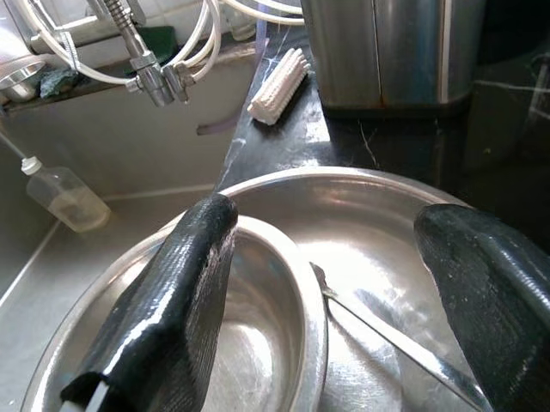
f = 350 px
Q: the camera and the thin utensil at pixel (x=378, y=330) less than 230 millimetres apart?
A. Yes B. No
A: A
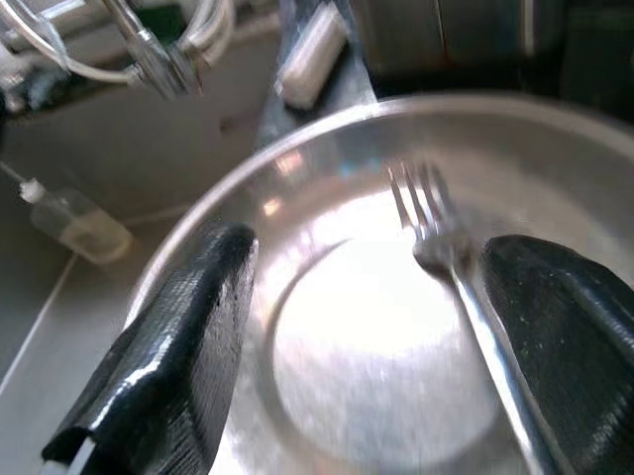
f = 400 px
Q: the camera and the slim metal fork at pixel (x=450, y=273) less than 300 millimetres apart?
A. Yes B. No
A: A
